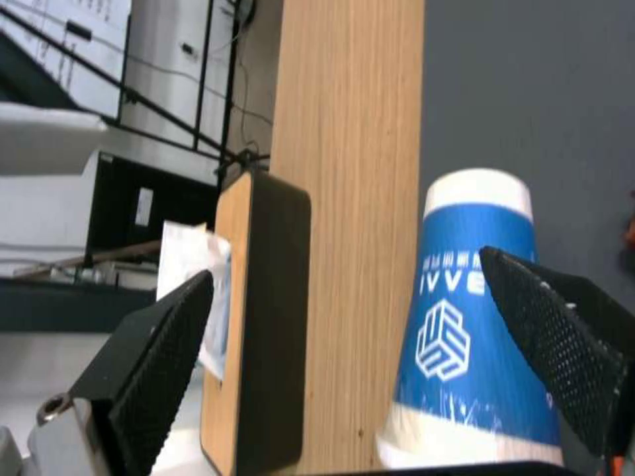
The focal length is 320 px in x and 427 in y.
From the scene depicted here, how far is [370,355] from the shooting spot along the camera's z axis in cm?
31.4

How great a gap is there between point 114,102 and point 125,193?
44.3 centimetres

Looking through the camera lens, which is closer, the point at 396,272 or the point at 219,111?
the point at 396,272

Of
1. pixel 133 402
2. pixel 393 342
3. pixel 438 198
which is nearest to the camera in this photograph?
pixel 133 402

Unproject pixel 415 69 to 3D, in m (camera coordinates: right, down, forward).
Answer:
(0.090, -0.118, 0.295)

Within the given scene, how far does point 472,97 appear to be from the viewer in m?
0.248

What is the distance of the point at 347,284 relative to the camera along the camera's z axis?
0.348 metres

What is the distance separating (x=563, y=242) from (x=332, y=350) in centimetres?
22.8

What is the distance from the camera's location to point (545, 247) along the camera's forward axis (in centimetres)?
20.1

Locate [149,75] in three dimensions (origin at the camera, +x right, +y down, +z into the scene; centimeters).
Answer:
(-111.3, -82.9, 213.3)

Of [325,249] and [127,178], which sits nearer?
[325,249]

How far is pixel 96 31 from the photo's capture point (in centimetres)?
178.9

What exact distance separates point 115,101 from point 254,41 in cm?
103.4

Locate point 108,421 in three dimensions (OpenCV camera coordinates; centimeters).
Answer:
(-4.3, 2.8, 6.6)

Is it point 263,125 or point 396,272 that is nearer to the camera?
point 396,272

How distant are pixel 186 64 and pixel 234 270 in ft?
7.715

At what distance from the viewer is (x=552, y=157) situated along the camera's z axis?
202mm

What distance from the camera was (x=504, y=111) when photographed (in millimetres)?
228

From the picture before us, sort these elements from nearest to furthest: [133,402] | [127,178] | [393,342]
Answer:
1. [133,402]
2. [393,342]
3. [127,178]

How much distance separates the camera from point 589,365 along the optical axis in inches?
2.89

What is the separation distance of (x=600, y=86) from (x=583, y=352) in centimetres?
17.3

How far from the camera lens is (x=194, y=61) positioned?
233.1cm

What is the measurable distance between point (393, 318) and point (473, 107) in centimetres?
14.8
